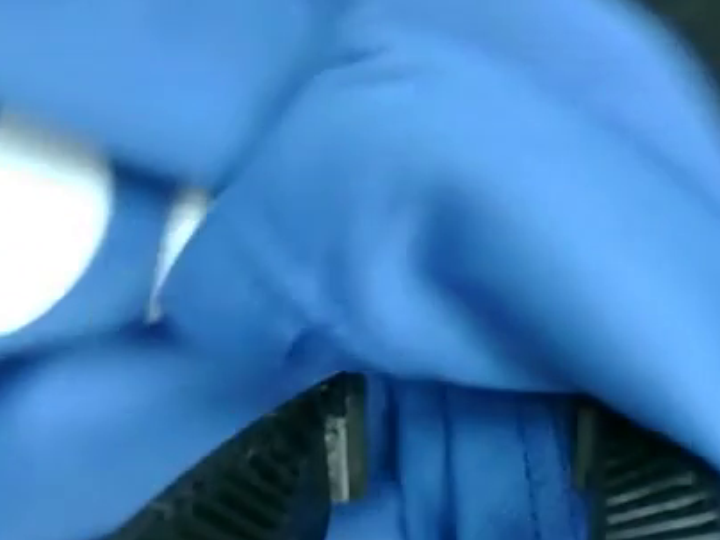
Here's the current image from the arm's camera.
Estimate how far from the lens point column 674, row 407 is. In cm, please. Just the number.

10.6

For this image, is the camera closer to point column 703, row 498 or not, when compared with point column 480, row 348? Write 1 for yes and 0 for no.

1

How far into the scene is point column 286, row 508, counting from the camera in cm? Just the number.

9.9

Okay, point column 653, row 512 versus point column 490, row 373: which one's closer to the camera?

point column 653, row 512

Depth of point column 435, row 334 from the viewer in cm? Just the number.

11.9

